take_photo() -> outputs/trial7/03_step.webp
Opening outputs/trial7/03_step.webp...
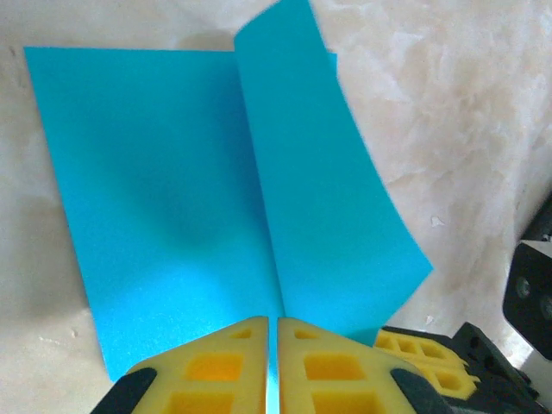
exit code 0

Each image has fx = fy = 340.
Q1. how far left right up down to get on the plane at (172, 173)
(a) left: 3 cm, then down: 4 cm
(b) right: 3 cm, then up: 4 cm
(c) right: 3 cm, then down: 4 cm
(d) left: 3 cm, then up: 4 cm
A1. (d)

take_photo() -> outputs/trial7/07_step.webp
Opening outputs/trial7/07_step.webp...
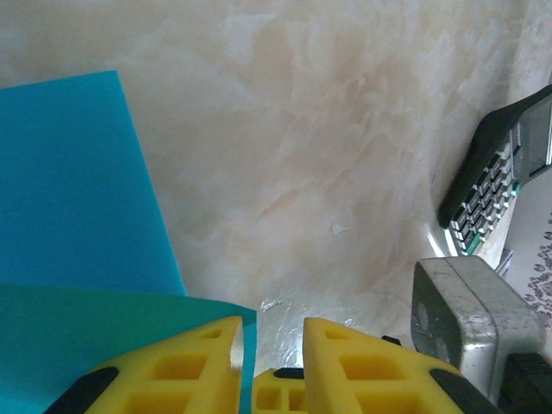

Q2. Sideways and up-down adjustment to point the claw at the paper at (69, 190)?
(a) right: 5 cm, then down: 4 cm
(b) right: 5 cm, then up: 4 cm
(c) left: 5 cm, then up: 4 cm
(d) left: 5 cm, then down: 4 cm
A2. (c)

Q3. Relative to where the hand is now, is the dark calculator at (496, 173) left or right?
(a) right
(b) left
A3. (a)

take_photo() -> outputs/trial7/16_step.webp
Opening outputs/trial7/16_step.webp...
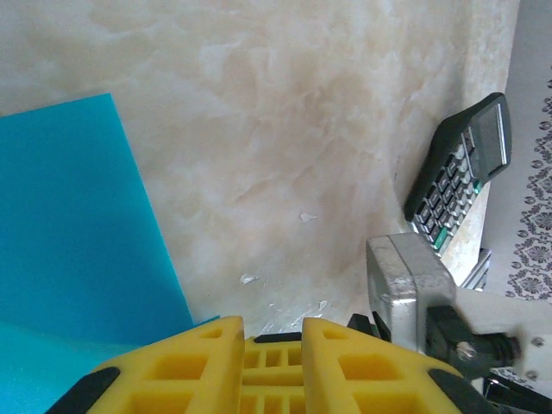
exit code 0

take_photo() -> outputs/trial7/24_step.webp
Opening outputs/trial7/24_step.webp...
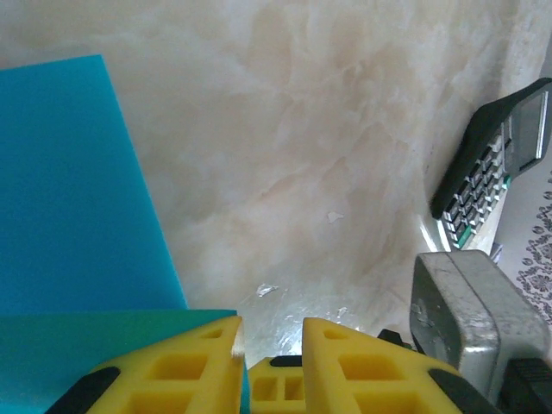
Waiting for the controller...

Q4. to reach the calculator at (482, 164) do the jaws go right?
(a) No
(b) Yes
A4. (b)

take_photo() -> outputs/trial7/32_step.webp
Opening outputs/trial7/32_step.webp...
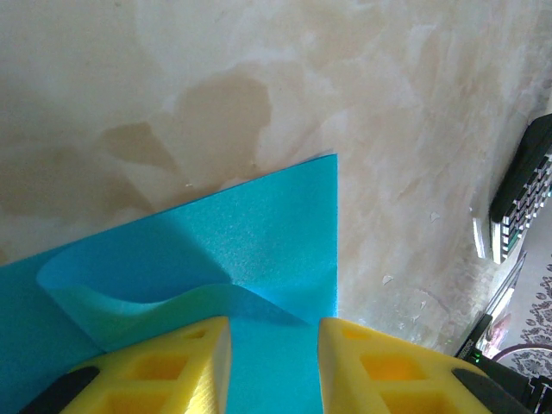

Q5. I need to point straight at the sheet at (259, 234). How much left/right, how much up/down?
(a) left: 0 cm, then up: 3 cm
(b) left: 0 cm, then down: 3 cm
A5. (a)

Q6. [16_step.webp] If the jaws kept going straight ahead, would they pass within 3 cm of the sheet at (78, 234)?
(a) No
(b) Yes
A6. (a)

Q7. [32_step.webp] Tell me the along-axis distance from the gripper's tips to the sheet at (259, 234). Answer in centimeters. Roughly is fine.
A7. 1 cm

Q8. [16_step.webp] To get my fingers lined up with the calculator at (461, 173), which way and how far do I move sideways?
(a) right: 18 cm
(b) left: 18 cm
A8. (a)

